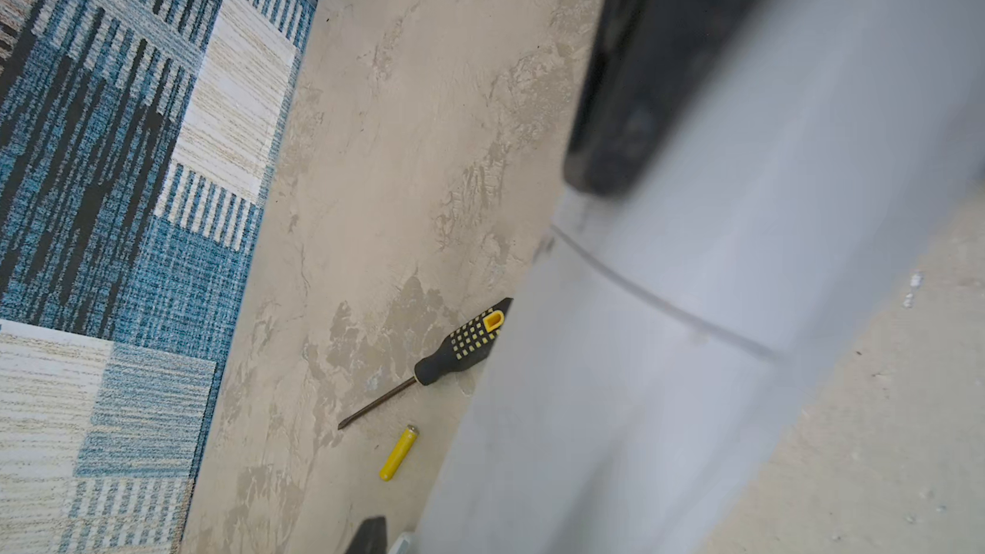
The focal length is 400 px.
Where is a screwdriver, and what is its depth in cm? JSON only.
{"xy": [467, 345], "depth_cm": 27.3}
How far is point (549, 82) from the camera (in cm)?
32.6
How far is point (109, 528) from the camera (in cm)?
41.7
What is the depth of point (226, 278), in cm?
52.5
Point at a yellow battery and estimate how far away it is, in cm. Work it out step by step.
Position in the image: (408, 436)
Edges: (383, 479), (414, 427)
Apparent size = √((414 − 383)² + (479 − 427)²) = 61 px
Actual size ≈ 4.5 cm
Depth = focal length × actual size / apparent size = 400 × 4.5 / 61 = 29.5 cm
